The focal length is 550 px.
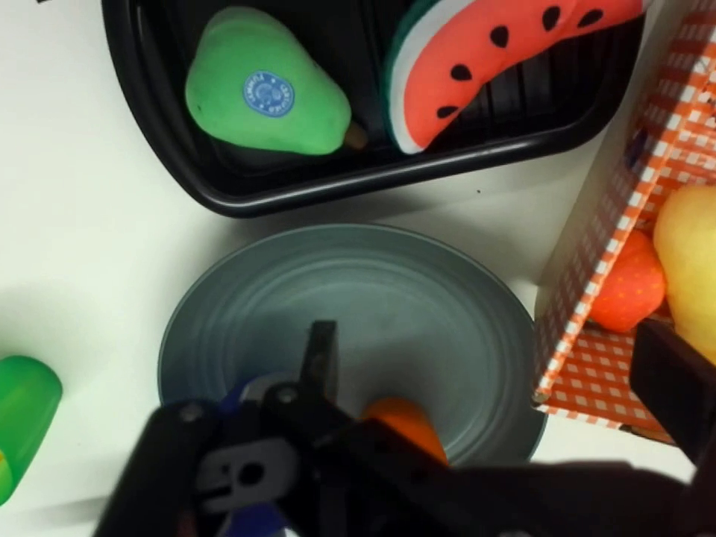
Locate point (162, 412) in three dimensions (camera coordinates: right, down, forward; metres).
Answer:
(-0.039, 0.029, 0.109)

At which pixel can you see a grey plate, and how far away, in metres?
(359, 262), 0.340 metres

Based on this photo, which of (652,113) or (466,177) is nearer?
(652,113)

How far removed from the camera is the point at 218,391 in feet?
1.277

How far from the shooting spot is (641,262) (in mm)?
282

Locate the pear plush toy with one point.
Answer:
(255, 92)

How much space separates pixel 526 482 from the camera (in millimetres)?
91

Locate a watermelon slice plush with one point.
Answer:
(449,74)

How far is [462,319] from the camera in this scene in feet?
1.167

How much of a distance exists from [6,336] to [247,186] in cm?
22.3

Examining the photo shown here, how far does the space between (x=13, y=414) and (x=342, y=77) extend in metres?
0.294

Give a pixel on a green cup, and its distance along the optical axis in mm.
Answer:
(10,418), 353 mm

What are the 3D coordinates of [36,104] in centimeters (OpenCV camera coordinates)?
(-18.5, -9.5, 32.3)

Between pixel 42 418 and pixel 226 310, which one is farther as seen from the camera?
pixel 42 418

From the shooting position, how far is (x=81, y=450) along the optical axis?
442mm

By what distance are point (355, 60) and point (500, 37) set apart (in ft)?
0.295

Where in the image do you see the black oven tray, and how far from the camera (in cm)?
(315, 189), 30.5 cm

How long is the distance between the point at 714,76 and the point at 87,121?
0.347 metres

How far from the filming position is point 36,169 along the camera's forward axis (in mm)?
340

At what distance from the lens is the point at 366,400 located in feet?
1.284

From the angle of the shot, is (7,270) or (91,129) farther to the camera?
(7,270)

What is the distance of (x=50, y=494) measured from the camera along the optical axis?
0.467 metres
